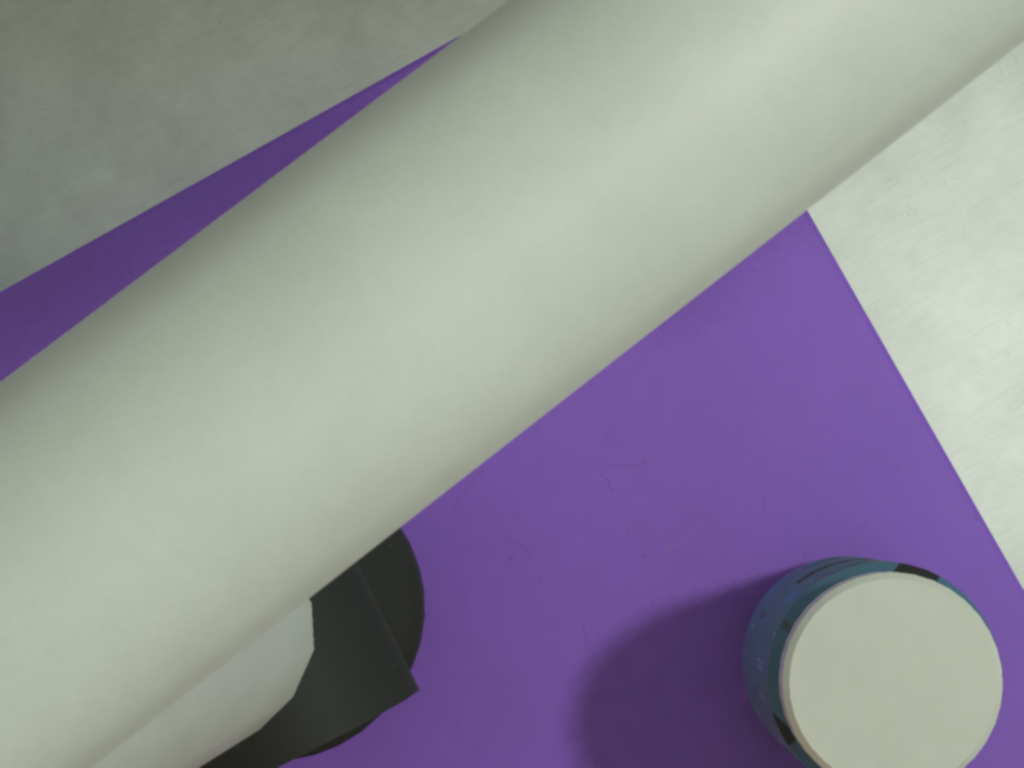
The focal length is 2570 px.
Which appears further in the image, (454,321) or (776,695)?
(776,695)

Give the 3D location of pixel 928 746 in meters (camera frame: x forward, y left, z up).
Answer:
(0.816, -0.132, -0.115)

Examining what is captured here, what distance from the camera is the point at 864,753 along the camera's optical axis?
32.11 inches

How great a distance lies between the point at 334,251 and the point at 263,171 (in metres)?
0.532

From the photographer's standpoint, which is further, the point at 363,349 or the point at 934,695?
the point at 934,695

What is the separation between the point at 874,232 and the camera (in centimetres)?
184.0

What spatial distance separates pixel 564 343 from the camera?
432mm

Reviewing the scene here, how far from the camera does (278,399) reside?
415 mm

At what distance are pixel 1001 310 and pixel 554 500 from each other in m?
0.963

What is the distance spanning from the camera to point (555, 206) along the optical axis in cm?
42.2

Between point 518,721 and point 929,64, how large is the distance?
52.9 centimetres

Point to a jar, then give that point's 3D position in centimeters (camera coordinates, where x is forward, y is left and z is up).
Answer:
[872, 667], at (81.7, -11.5, -9.0)

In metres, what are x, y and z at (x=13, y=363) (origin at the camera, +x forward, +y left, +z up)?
(0.943, 0.183, 0.008)

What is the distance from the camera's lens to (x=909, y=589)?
81.8 cm

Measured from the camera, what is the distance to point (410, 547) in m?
0.925

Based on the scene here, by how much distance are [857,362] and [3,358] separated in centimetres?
31.3

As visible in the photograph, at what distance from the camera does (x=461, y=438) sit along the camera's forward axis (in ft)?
1.415

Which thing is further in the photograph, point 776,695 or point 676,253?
point 776,695
